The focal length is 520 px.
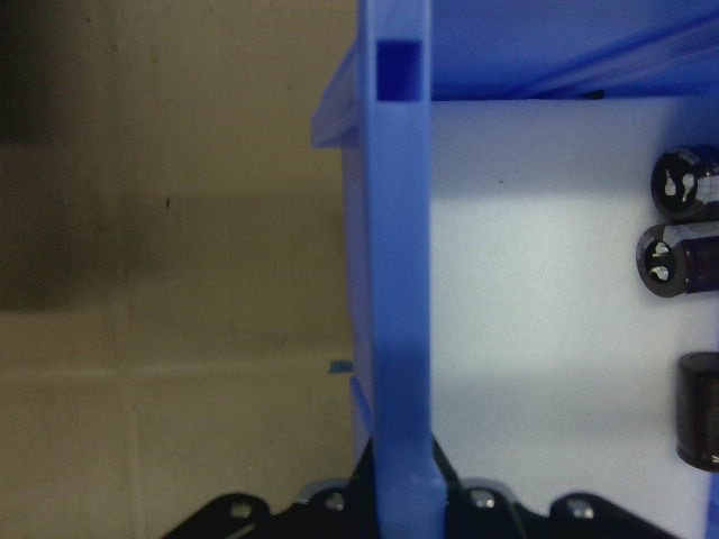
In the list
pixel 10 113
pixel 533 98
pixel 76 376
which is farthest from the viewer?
pixel 76 376

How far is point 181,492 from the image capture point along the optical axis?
1.204ft

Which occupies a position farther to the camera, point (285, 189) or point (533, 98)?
point (285, 189)

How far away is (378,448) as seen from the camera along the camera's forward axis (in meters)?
0.108

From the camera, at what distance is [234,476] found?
0.372 m

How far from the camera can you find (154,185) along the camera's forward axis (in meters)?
0.316

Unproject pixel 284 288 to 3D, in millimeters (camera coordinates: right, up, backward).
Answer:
(-53, -13, -346)

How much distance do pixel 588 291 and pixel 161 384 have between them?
27.0 cm

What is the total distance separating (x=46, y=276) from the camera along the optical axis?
317mm

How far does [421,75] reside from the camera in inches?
3.55

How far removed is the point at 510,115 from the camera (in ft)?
0.693

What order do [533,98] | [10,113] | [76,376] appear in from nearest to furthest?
1. [533,98]
2. [10,113]
3. [76,376]

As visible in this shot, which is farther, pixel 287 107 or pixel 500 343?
pixel 287 107

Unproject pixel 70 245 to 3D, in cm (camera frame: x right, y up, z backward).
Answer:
(-17.9, 1.4, -31.5)

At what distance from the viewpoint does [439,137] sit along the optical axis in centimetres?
21.0

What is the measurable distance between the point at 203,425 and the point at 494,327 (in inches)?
8.96

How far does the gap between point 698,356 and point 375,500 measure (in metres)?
0.197

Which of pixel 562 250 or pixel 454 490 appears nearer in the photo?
pixel 454 490

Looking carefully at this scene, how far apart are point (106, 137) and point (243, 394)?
0.186 metres

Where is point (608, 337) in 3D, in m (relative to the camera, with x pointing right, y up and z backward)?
(0.111, -0.031, -0.235)

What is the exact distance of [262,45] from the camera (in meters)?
0.309

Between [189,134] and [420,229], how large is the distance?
0.257 m

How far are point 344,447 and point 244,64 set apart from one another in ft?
0.885
